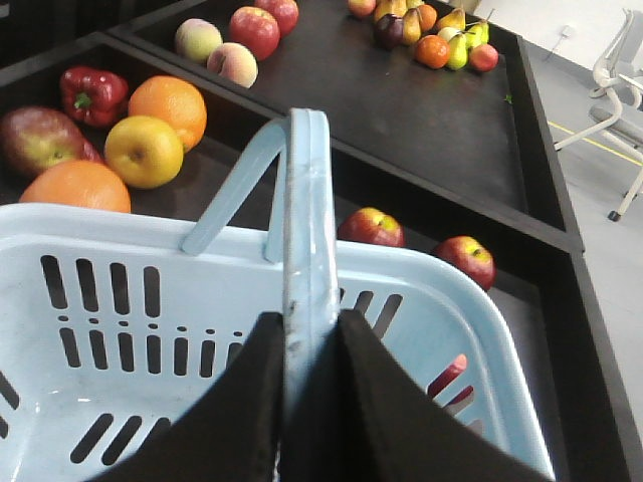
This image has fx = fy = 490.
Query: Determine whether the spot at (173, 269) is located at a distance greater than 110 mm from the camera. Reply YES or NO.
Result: YES
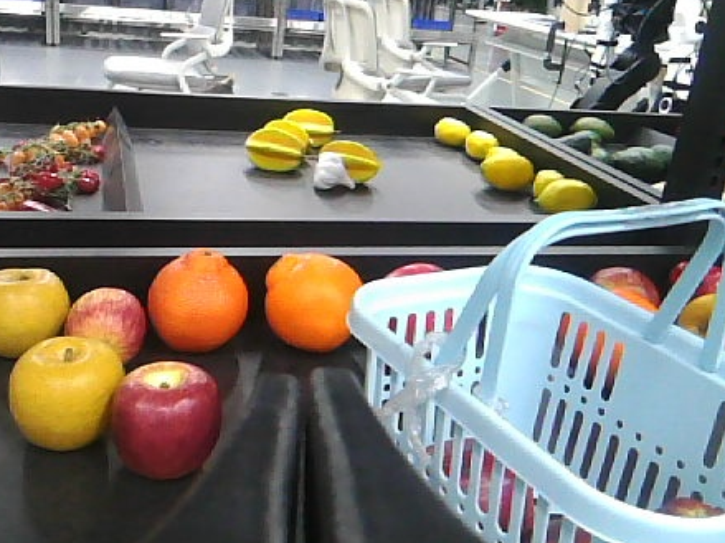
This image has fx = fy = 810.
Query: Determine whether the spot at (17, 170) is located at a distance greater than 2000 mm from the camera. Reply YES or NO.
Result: NO
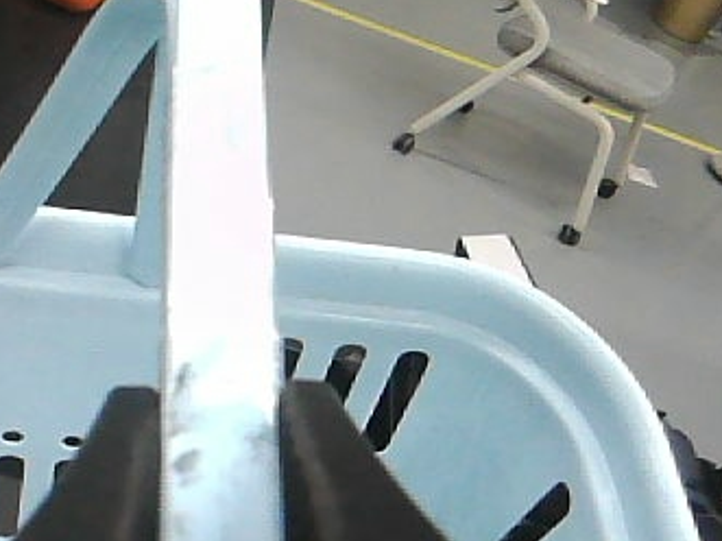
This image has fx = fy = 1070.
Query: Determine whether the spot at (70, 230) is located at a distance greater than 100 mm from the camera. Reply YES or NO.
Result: YES
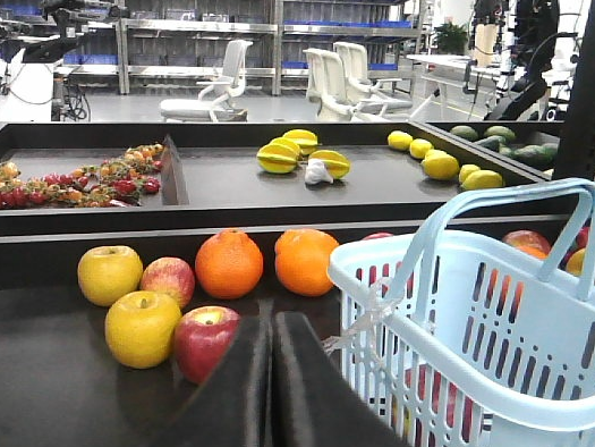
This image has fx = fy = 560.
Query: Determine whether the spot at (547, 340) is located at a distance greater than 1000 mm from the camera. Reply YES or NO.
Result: NO
